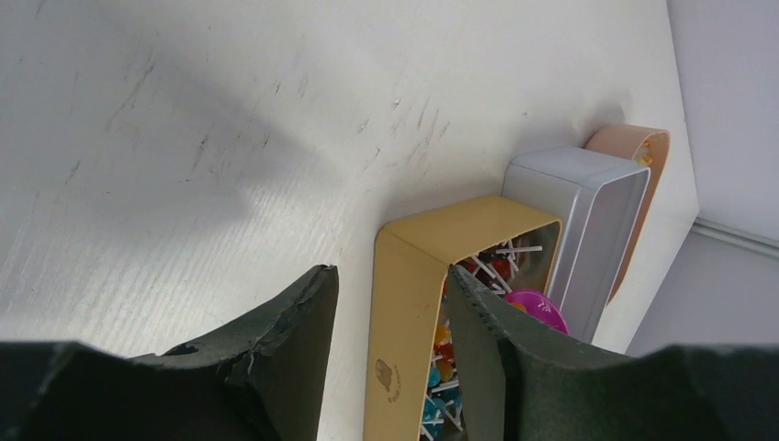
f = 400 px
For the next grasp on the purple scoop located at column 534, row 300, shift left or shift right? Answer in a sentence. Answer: To bring the tool in line with the purple scoop located at column 534, row 300, nudge it right.
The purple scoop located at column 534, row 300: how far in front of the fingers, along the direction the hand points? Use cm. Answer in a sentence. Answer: For the fingertips to be even with the purple scoop located at column 534, row 300, the arm must advance 3.5 centimeters.
